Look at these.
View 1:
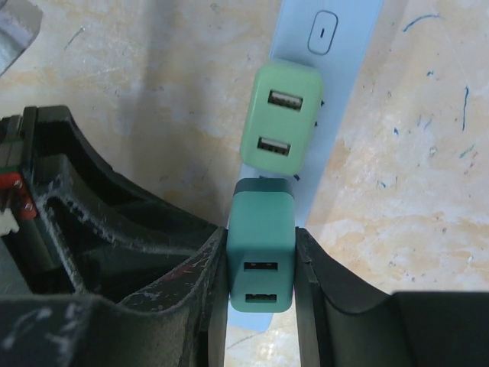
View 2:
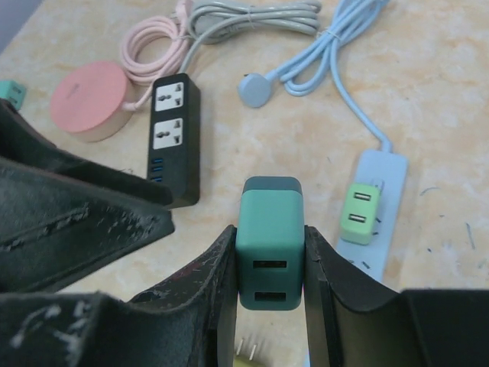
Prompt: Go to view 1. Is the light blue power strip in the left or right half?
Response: right

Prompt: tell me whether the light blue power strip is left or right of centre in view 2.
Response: right

